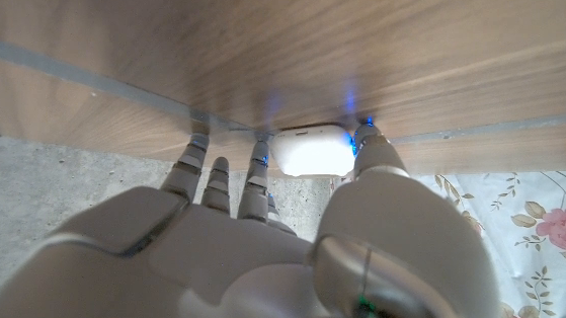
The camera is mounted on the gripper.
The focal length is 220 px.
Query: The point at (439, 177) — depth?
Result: 383 millimeters.
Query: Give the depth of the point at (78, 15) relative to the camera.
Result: Its depth is about 65 millimeters.
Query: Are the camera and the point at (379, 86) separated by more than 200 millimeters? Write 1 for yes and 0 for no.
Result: 0
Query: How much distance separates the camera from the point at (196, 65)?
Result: Close to 87 millimeters.
